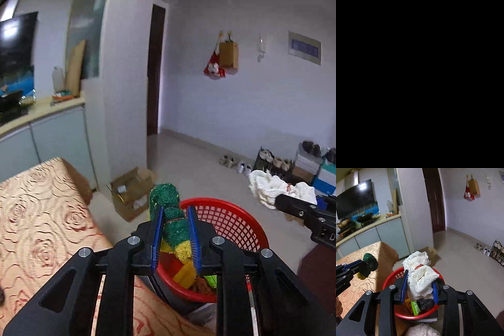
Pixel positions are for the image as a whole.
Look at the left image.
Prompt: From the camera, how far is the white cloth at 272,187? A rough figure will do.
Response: 0.15 metres

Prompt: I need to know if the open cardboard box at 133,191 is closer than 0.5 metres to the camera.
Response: no

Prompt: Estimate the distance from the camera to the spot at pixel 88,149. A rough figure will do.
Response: 1.04 metres

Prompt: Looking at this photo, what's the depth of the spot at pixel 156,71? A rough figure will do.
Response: 1.92 metres

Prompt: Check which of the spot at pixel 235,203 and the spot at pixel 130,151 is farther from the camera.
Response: the spot at pixel 235,203

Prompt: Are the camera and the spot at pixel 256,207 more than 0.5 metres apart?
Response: yes

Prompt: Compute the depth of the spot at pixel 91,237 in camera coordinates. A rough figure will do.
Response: 0.21 metres

